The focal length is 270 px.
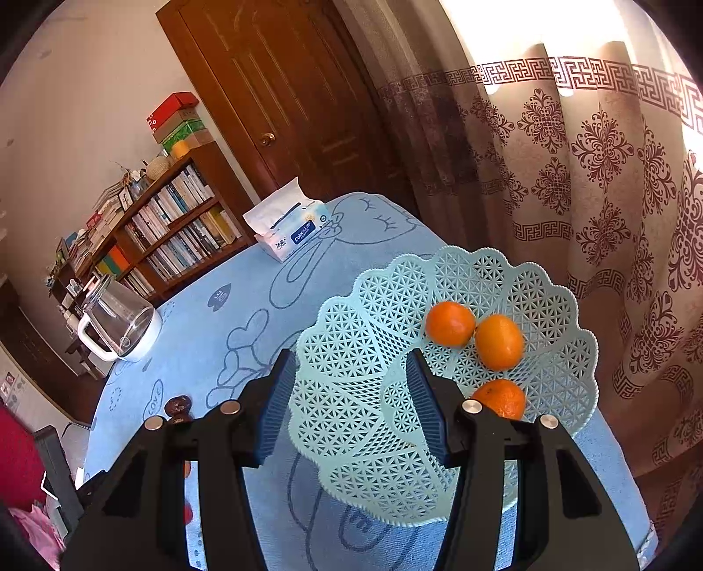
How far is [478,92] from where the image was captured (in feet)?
1.935

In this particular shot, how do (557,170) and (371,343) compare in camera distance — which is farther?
(557,170)

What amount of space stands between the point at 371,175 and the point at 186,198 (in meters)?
0.972

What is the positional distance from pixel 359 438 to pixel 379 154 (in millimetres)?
1317

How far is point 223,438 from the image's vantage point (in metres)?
0.062

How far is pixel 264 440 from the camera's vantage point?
0.232 feet

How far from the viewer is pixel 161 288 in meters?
1.475

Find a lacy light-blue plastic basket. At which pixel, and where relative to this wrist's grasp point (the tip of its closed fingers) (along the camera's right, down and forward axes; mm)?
(366,337), offset (15, 8, 110)

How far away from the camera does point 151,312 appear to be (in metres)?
0.508

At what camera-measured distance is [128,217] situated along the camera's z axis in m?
1.135

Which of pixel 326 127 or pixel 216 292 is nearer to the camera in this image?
pixel 216 292

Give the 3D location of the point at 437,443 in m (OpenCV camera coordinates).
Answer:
(0.027, 0.048, 0.070)

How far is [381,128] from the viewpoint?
115.0cm

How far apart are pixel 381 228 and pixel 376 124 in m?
1.023

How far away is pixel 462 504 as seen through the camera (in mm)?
41

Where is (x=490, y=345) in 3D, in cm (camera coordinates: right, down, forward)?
(10.2, 4.2, 17.3)

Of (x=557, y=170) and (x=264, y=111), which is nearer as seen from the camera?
(x=557, y=170)

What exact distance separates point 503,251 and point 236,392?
996mm
